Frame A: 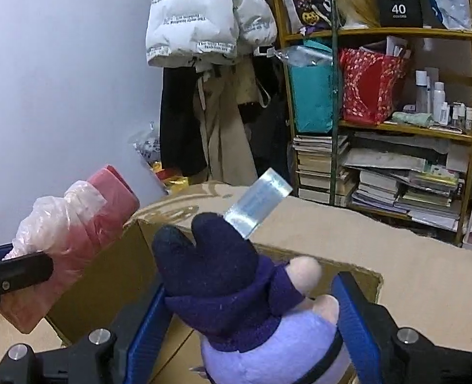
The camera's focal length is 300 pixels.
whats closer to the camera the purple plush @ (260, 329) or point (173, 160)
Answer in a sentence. The purple plush @ (260, 329) is nearer.
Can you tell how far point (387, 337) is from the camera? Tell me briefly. 7 cm from the camera.
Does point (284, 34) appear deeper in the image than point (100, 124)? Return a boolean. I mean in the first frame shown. false
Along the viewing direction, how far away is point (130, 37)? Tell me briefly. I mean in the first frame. 116 cm or so.
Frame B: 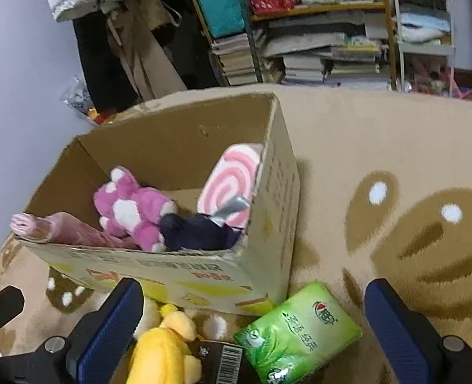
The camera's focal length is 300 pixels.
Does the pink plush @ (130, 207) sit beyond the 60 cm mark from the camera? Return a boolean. false
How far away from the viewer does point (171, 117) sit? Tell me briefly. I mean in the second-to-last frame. Estimated at 113 cm.
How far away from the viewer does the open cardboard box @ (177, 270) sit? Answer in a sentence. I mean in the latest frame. Its depth is about 18 cm.
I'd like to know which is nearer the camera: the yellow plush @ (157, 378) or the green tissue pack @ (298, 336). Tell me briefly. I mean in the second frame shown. The yellow plush, it seems.
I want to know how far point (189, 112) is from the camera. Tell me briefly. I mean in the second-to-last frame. Approximately 113 cm.
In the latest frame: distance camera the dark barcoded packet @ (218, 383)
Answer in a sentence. It's about 16 cm away.
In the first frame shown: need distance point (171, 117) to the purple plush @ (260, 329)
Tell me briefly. About 112 cm.
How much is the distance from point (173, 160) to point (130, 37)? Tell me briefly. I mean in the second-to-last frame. Approximately 60 cm.
